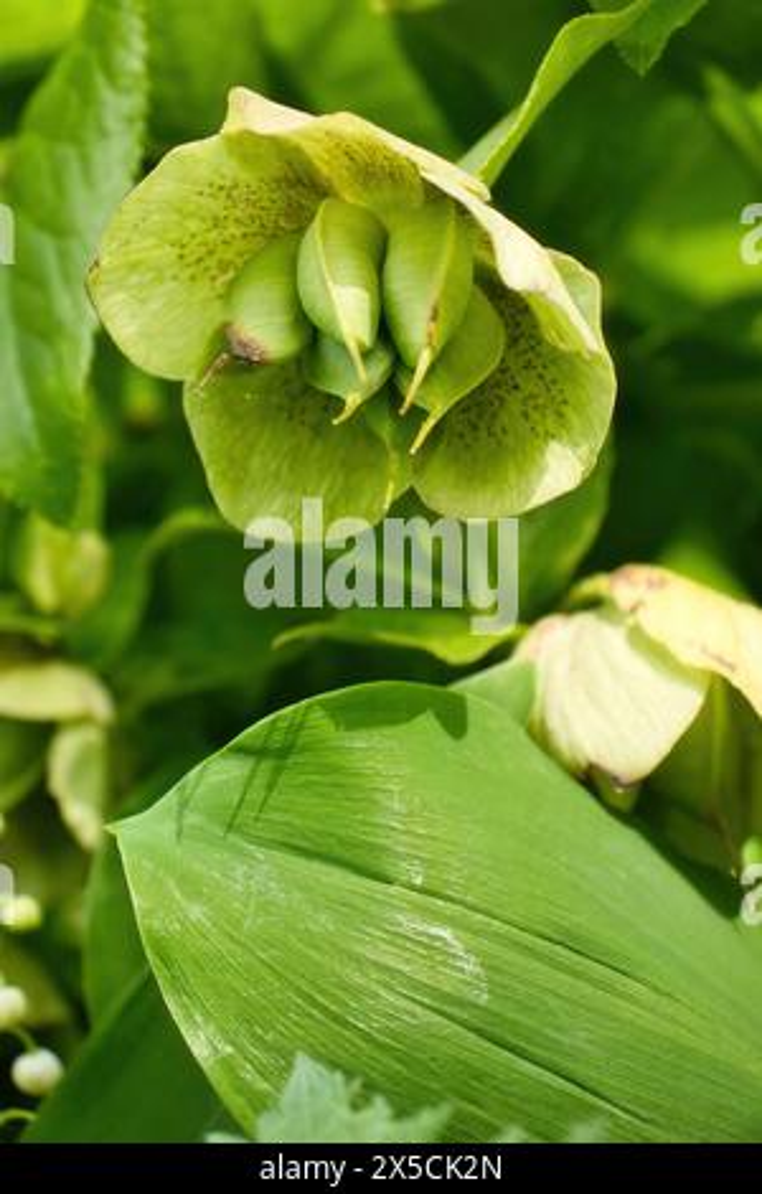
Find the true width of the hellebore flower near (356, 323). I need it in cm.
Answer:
6.3 cm.
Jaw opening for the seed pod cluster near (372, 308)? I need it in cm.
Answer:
3.2 cm.
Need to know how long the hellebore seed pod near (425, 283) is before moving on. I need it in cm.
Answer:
2.5 cm.
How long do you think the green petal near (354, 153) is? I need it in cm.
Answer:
3.2 cm.
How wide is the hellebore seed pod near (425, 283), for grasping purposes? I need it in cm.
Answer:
1.0 cm.
